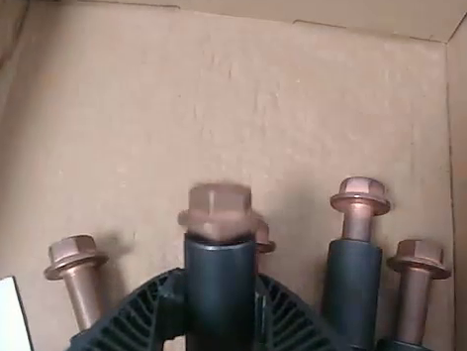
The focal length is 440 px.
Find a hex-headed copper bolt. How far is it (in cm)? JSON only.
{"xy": [361, 199], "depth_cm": 15.8}
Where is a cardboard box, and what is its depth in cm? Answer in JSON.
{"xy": [78, 102], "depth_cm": 18.4}
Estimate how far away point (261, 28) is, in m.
0.201
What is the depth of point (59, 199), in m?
0.170
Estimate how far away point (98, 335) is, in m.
0.098
